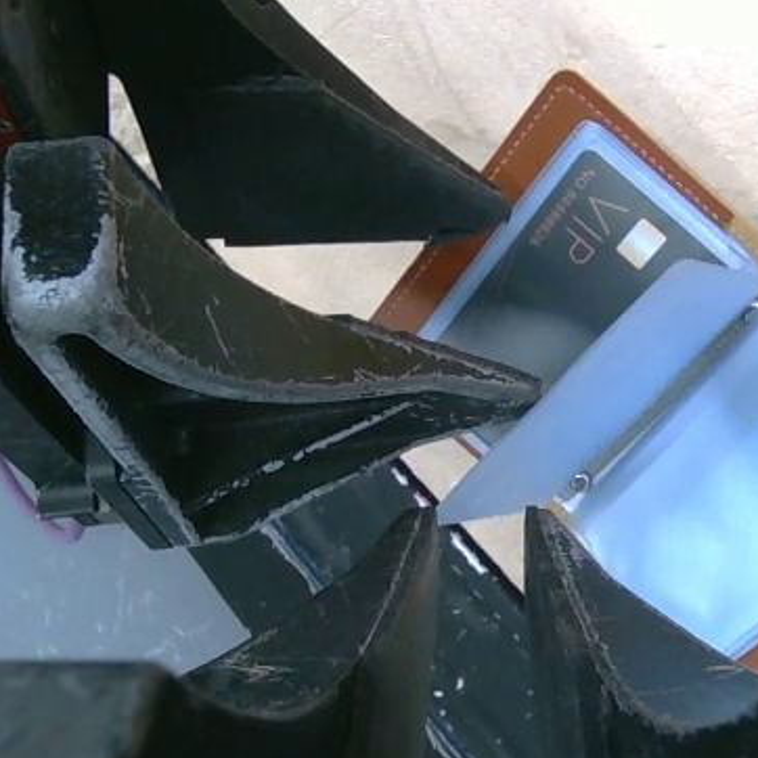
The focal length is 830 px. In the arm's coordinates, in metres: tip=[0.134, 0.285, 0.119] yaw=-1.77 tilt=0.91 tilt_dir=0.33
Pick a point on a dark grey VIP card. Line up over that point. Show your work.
Dark grey VIP card: at (599, 241)
Going straight down, the gripper lands at: (664, 455)
Error right in the image ≈ -0.009 m
Error up in the image ≈ 0.056 m
Image right, in the arm's axes = (cos(yaw), sin(yaw)) = (cos(-1.77), sin(-1.77)) = (-0.198, -0.980)
Image up, in the arm's axes = (-sin(yaw), cos(yaw)) = (0.980, -0.198)
Move = error right × image right + error up × image up = -0.009 × (-0.198, -0.980) + 0.056 × (0.980, -0.198) = (0.057, -0.002) m
Goal = tip + move = (0.134, 0.285) + (0.057, -0.002) = (0.191, 0.283) m
Distance to move = √(0.057² + (-0.002)²) = 0.057 m
Already lined up (within 0.02 m)? 0.057 ≥ 0.02, so no
